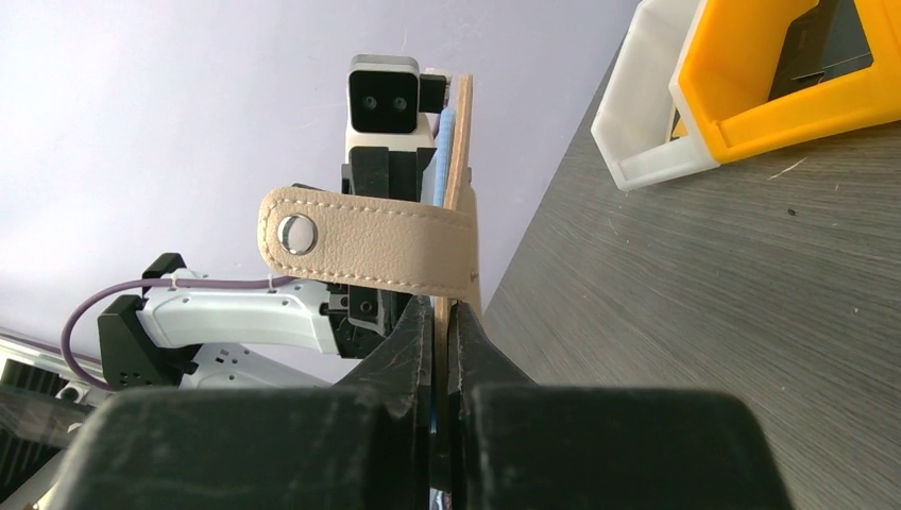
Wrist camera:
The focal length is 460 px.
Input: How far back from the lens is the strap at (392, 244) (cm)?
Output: 10.7 centimeters.
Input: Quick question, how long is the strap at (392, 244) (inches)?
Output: 2.1 inches.
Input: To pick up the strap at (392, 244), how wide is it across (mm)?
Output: 20 millimeters.
